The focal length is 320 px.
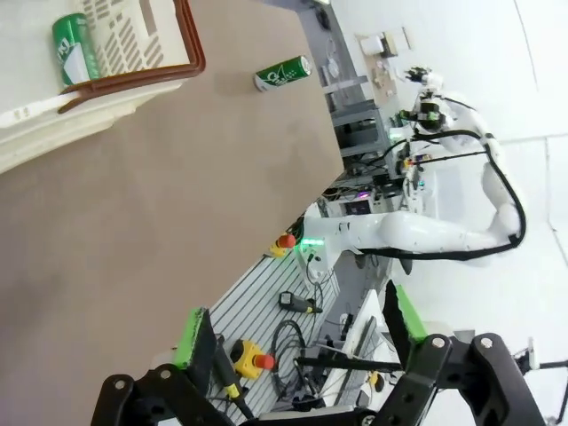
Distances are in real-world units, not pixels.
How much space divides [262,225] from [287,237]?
0.584 ft

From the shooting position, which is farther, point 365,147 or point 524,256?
point 524,256

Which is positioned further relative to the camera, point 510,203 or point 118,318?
point 510,203

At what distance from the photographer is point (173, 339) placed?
47.2 cm

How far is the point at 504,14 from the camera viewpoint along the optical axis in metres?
2.67

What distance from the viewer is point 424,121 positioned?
0.94 m

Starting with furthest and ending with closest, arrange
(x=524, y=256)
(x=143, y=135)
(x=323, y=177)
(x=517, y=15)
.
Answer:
(x=524, y=256) → (x=517, y=15) → (x=323, y=177) → (x=143, y=135)

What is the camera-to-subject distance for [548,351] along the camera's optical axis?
210.1 cm

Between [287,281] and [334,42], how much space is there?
3695 mm

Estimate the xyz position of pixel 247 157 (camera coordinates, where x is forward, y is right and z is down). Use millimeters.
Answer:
(672, -78, -128)

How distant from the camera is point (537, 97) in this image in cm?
296.2

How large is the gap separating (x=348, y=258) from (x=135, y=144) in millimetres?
3004

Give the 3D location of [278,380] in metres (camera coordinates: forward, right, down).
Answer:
(0.907, -0.018, 0.499)

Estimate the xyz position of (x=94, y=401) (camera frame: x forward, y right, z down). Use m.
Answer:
(0.338, -0.260, 0.252)

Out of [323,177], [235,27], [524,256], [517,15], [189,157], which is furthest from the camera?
[524,256]

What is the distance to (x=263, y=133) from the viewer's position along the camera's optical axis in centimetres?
73.0

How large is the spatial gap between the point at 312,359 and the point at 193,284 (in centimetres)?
44.3

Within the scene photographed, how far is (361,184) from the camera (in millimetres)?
2785

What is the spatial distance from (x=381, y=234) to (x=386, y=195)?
215.0cm

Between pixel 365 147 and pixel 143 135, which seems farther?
pixel 365 147

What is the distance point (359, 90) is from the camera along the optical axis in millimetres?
3868

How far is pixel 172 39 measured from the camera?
28.6 cm

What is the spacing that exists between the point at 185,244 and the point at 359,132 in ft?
8.53
